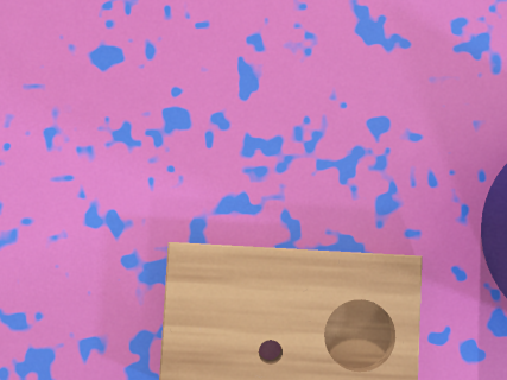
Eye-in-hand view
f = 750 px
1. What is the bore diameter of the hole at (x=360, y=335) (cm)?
2.0
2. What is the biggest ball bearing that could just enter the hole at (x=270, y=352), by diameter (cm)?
0.7
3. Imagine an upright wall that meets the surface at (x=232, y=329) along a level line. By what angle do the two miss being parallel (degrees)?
90
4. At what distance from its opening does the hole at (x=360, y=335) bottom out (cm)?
0.7
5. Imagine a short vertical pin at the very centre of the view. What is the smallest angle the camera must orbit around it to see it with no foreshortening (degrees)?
86
